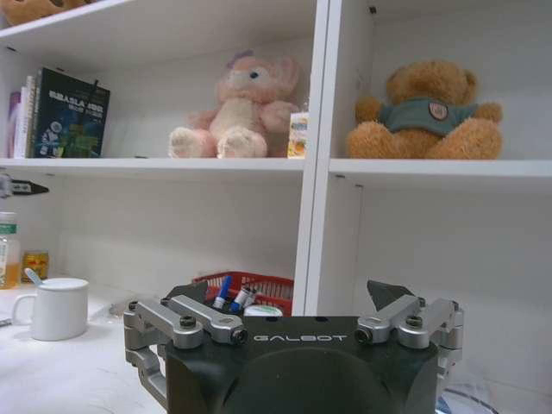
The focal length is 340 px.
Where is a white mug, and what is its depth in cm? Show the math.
Pixel: (59, 307)
Opposite edges: (50, 279), (50, 341)
Size in pixels = 341 - 279 = 62 px
True size ≈ 11.1 cm
Distance from the camera = focal length · true size / size in pixels = 340 · 11.1 / 62 = 60.9 cm
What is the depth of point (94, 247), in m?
1.06
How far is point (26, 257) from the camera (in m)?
0.96
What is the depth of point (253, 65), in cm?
69.8
